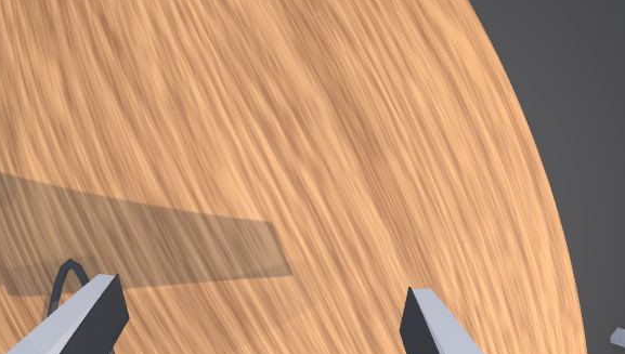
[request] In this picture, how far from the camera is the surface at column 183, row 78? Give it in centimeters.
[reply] Its depth is about 12.4cm.
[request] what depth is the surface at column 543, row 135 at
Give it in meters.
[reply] Maybe 1.263m.
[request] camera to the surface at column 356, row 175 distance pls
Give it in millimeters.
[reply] Its depth is about 136mm.
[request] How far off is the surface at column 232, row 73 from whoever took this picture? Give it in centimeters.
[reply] Roughly 12.8cm.
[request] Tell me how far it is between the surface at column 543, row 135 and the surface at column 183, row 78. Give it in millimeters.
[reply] My estimate is 1491mm.
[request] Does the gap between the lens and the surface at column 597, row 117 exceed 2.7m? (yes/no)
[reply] no
